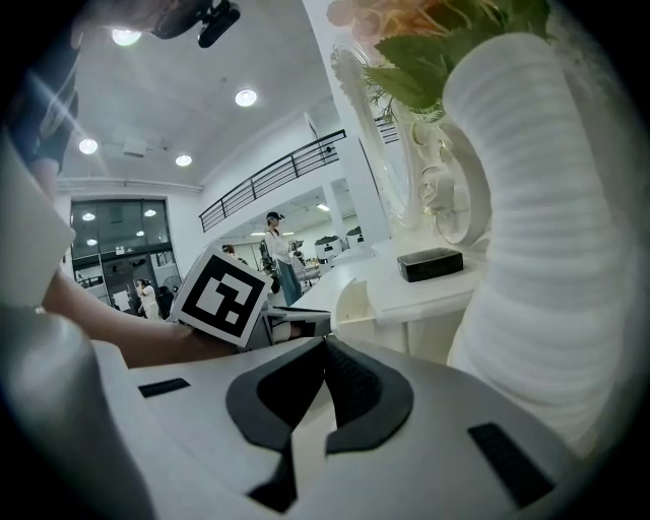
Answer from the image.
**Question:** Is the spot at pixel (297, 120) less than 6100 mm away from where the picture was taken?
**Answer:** Yes.

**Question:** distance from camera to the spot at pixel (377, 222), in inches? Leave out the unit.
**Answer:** 52.9

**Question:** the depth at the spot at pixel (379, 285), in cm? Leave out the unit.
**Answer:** 17.4

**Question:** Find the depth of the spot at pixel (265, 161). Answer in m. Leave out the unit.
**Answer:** 3.734

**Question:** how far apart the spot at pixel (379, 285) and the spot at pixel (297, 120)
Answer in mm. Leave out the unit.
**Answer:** 5008

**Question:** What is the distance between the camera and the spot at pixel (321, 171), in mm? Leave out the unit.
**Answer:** 3413

